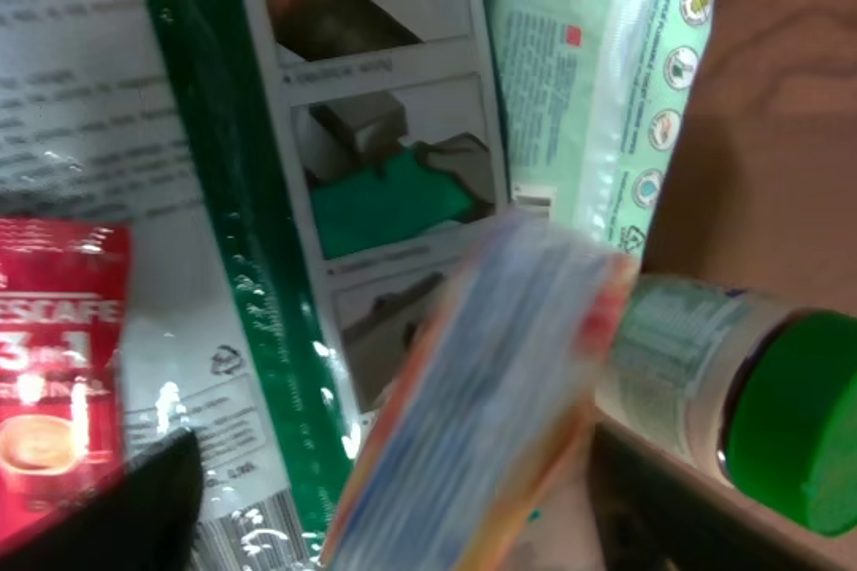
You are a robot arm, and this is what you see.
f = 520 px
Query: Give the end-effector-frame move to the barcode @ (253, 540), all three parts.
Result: Left 1.5 inches; down 2.3 inches; forward 1.3 inches.
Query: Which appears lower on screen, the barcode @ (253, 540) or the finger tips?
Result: The barcode @ (253, 540).
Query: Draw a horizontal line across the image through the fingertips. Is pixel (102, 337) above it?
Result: Yes.
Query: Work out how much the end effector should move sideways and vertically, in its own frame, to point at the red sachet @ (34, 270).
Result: Left 2.8 inches; up 1.2 inches.
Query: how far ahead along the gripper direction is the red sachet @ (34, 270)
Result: 0.9 inches.
